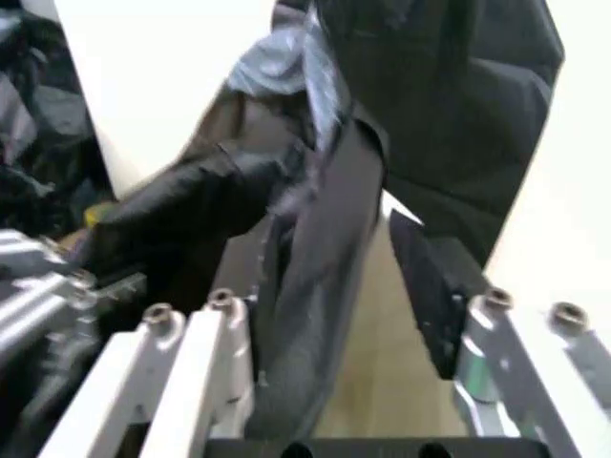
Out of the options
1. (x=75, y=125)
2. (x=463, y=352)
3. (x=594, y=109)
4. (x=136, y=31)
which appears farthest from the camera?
(x=75, y=125)

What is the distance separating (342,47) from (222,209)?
0.23 m

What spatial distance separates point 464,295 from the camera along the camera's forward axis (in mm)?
87

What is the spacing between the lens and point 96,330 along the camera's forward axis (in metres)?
0.15

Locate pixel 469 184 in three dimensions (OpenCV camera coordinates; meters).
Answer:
(0.190, -0.038, 0.347)

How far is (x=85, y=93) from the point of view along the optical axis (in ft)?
2.02

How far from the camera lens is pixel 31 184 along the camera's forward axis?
57.1 centimetres

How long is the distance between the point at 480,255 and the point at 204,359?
0.39 m

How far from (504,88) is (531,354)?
0.30 metres

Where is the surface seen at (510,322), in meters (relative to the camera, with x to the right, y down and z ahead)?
(0.049, 0.017, 0.072)

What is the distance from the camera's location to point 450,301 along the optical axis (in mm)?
89

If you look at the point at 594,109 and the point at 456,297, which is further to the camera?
the point at 594,109

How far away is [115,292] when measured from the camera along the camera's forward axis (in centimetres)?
16.6

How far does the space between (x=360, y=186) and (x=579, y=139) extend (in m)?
0.31

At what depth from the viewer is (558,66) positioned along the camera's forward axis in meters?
0.28

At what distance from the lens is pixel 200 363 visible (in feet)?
0.22

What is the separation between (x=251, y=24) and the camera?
0.40m

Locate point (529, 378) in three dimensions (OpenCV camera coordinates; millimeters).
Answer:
(49, 24, 65)

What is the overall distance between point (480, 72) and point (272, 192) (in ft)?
0.80

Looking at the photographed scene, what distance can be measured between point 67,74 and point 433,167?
2.403 feet

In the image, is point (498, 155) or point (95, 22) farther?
point (95, 22)

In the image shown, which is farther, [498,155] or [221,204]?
[498,155]

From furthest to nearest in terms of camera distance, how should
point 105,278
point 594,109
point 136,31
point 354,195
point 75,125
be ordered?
point 75,125, point 136,31, point 594,109, point 105,278, point 354,195
